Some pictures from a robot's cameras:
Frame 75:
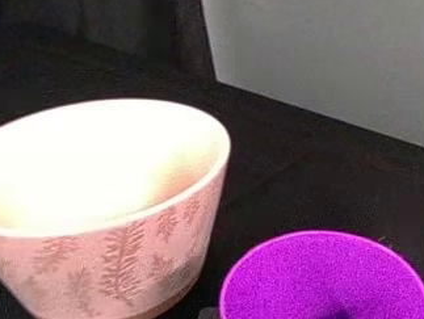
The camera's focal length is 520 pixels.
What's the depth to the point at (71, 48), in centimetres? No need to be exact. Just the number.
69
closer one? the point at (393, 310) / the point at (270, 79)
point at (393, 310)
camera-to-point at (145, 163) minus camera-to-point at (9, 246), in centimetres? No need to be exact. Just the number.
12
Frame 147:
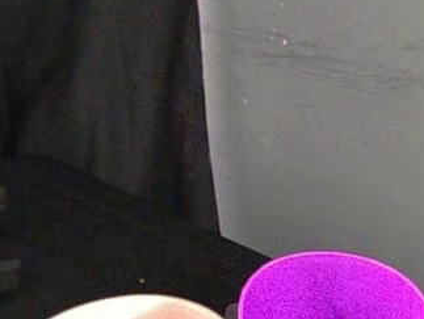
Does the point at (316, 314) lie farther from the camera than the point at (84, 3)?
No
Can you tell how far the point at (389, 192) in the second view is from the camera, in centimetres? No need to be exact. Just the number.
76
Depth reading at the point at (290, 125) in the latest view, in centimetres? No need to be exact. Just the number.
87
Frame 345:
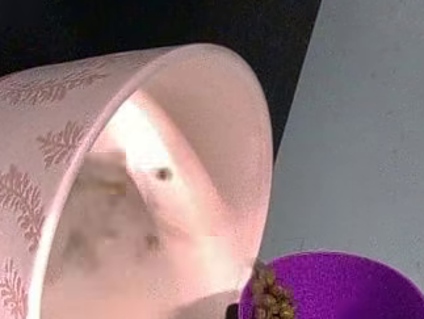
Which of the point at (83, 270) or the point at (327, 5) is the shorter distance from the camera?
point at (83, 270)
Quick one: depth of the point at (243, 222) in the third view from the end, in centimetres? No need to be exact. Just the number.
35
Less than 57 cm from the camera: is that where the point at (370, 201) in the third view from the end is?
Yes
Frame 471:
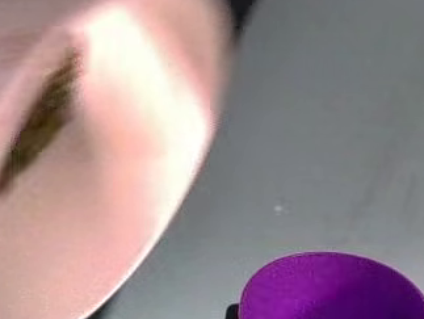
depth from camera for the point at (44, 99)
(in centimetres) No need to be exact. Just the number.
24
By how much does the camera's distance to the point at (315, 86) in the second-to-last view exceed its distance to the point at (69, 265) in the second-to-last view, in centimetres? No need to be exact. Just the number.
53
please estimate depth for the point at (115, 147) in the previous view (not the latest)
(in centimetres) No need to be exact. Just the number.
25
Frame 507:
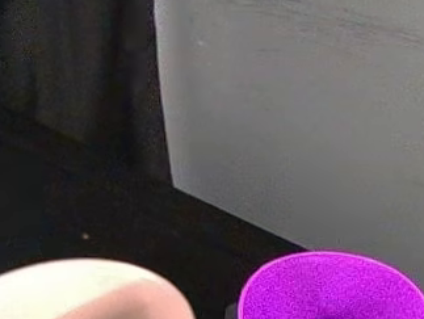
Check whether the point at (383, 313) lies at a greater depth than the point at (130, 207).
No
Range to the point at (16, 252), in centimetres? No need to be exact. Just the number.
47
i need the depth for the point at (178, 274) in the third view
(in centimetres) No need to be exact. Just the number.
24
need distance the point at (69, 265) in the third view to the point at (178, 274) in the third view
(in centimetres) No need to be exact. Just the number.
5
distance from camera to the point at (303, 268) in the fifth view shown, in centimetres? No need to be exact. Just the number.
16
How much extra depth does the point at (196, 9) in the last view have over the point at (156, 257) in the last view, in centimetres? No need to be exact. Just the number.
41
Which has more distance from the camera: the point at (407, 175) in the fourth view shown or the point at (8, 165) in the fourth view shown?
point at (407, 175) in the fourth view shown
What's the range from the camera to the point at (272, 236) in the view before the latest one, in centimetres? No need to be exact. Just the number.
72
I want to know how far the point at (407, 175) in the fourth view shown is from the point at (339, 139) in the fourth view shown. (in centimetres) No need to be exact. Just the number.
11
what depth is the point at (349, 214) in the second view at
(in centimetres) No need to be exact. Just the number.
83
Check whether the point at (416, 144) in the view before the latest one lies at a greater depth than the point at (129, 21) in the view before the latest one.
Yes
